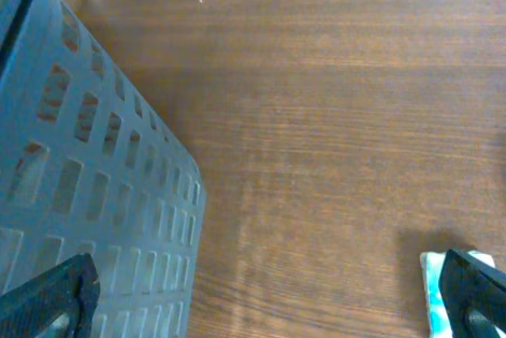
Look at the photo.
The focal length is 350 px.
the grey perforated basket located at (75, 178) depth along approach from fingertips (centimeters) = 7
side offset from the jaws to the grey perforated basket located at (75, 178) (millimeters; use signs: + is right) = -93
